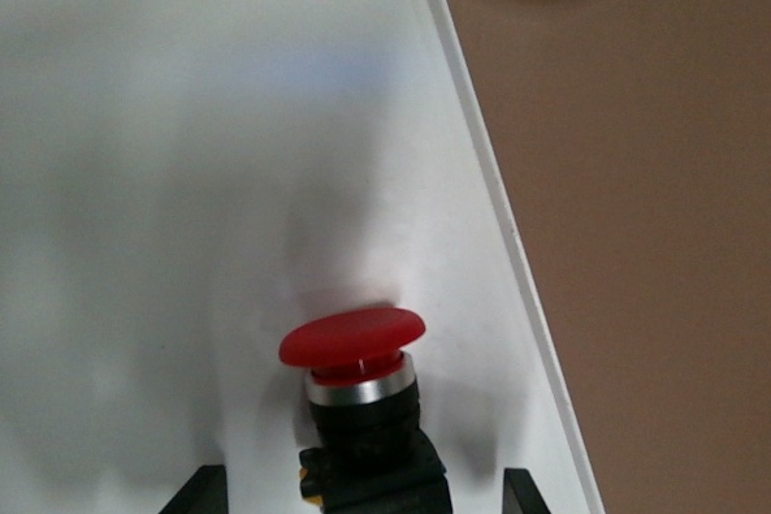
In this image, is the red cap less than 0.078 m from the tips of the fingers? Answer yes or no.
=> Yes.
